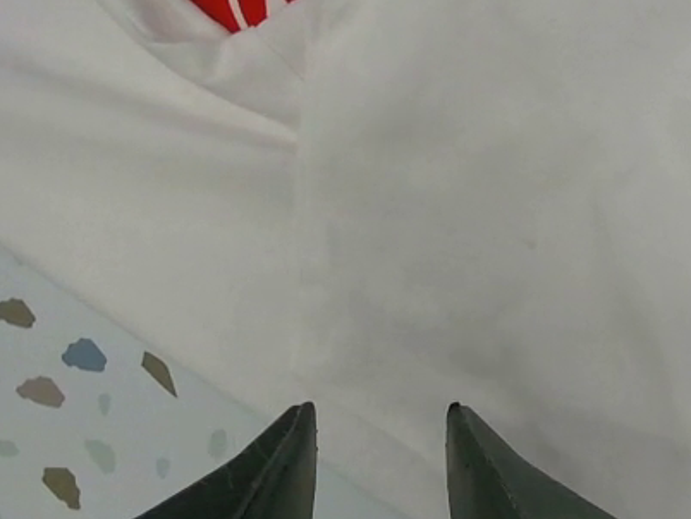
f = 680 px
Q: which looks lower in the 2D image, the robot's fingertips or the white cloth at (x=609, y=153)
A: The robot's fingertips.
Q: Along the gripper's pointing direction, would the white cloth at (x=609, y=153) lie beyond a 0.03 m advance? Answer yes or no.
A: Yes.
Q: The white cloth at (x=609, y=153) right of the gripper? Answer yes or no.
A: Yes.
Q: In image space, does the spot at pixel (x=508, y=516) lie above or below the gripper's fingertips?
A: Below.
